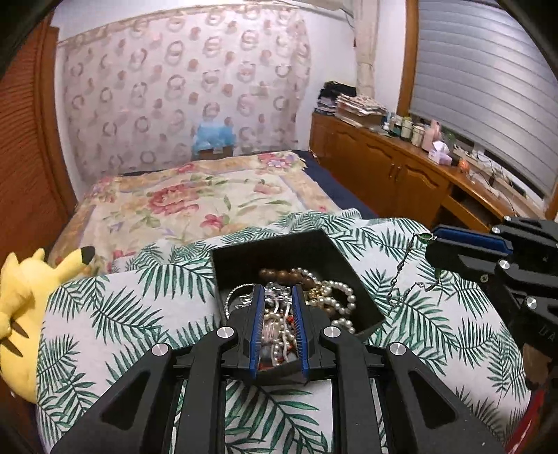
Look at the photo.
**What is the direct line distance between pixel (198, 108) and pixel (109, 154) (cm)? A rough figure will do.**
approximately 93 cm

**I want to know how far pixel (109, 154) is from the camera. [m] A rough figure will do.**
approximately 1.38 m

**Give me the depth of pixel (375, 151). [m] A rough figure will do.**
approximately 1.35 m

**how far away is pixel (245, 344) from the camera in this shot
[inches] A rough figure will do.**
approximately 3 in

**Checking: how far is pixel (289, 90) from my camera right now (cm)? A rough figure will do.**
approximately 166 cm

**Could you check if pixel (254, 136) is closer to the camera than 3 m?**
yes

